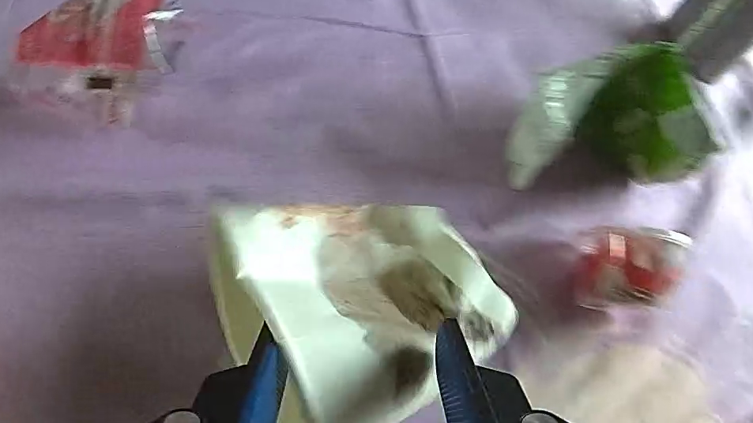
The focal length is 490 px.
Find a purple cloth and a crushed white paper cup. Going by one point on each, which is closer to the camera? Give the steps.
Purple cloth: pixel (368, 63), depth ≈ 23.3 cm
Crushed white paper cup: pixel (355, 291), depth ≈ 13.7 cm
Comparison: 13.7 < 23.3
Closer: crushed white paper cup
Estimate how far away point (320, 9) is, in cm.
24.4
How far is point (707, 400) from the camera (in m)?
0.191
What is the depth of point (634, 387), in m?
0.186
